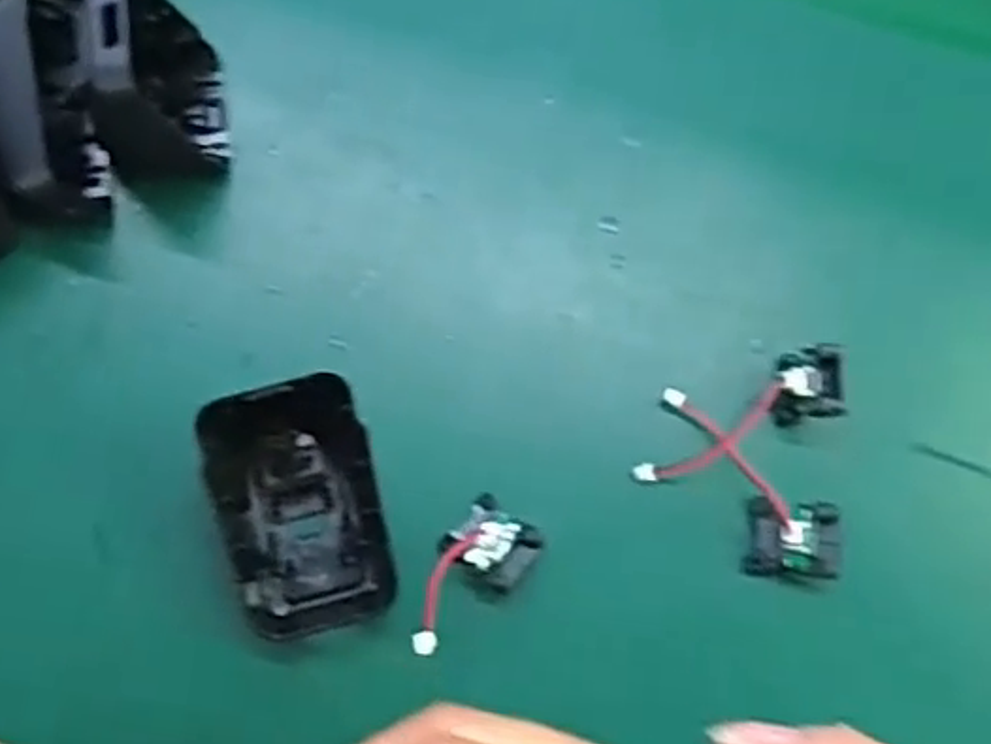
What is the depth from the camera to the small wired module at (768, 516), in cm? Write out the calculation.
Edge pixels: (675, 389), (770, 577)
True size parallel to the image plane ~ 6.0 cm
Apparent size = sqrt((770 - 675)**2 + (577 - 389)**2) = 211 px
Focal length ~ 1100 px
Depth = focal length * true size / apparent size = 1100 * 6.0 / 211 = 31.3 cm
